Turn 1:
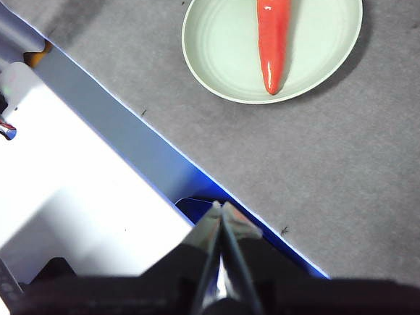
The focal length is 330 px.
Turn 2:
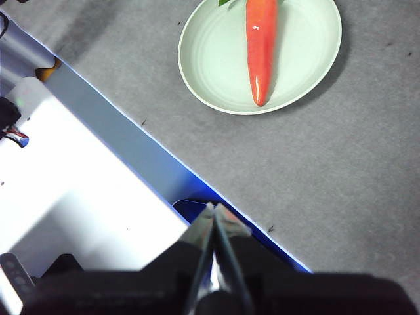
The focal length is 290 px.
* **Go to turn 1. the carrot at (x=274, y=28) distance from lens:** 35.0 centimetres
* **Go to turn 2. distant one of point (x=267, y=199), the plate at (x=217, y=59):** The plate at (x=217, y=59)
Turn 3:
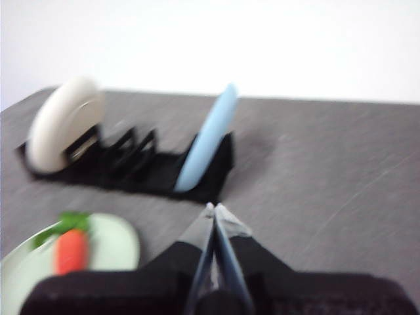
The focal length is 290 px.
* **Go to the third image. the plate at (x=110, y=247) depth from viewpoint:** 45.5 centimetres
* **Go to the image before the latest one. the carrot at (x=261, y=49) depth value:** 35.5 centimetres
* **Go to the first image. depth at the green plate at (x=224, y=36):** 39.6 centimetres
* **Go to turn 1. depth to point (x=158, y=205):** 36.6 centimetres
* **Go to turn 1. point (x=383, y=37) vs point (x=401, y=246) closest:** Point (x=401, y=246)
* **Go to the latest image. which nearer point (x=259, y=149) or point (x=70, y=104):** Point (x=70, y=104)
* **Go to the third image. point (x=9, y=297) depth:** 40.1 centimetres
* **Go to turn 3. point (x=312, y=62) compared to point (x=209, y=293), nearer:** Point (x=209, y=293)
